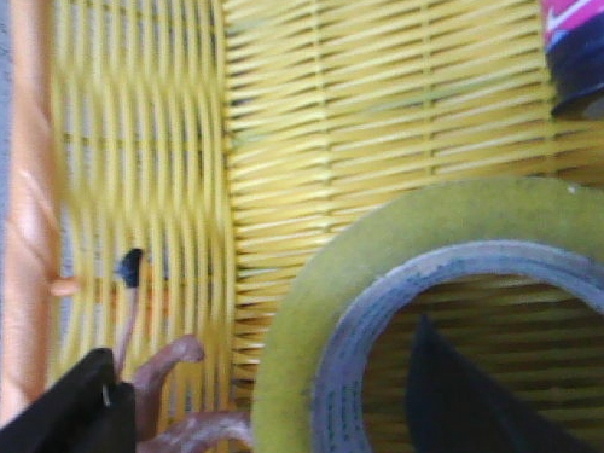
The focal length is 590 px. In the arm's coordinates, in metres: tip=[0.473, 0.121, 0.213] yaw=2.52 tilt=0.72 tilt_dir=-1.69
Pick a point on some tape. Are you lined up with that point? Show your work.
Tape: at (294, 347)
Spot straight below the gripper: (314, 385)
Gap right in the picture ≈ -0.004 m
Gap up in the picture ≈ 0.009 m
Picture right, in the arm's axes = (cos(yaw), sin(yaw)) = (cos(2.52), sin(2.52)) = (-0.813, 0.582)
Picture up, in the arm's axes = (-sin(yaw), cos(yaw)) = (-0.582, -0.813)
Move = gap right × picture right + gap up × picture up = -0.004 × (-0.813, 0.582) + 0.009 × (-0.582, -0.813) = (-0.002, -0.010) m
Target = tip + move = (0.473, 0.121) + (-0.002, -0.010) = (0.471, 0.111) m
Distance to move = √((-0.002)² + (-0.010)²) = 0.010 m
Lined up (within 0.02 m)? 0.010 < 0.02, so yes
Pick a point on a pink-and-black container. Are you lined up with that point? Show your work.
Pink-and-black container: at (596, 21)
Spot straight below the gripper: (314, 385)
Gap right in the picture ≈ 0.071 m
Gap up in the picture ≈ 0.081 m
Picture right, in the arm's axes = (cos(yaw), sin(yaw)) = (cos(2.52), sin(2.52)) = (-0.813, 0.582)
Picture up, in the arm's axes = (-sin(yaw), cos(yaw)) = (-0.582, -0.813)
Move = gap right × picture right + gap up × picture up = 0.071 × (-0.813, 0.582) + 0.081 × (-0.582, -0.813) = (-0.105, -0.025) m
Target = tip + move = (0.473, 0.121) + (-0.105, -0.025) = (0.368, 0.096) m
Distance to move = √((-0.105)² + (-0.025)²) = 0.108 m
Lined up (within 0.02 m)? 0.108 ≥ 0.02, so no
